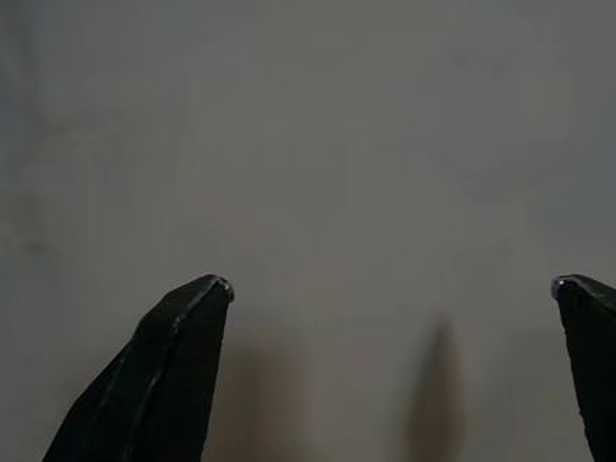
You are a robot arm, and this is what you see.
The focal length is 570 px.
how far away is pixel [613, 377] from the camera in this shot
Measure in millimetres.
84

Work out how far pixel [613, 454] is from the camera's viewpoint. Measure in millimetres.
83

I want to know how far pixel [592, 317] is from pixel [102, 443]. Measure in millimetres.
78

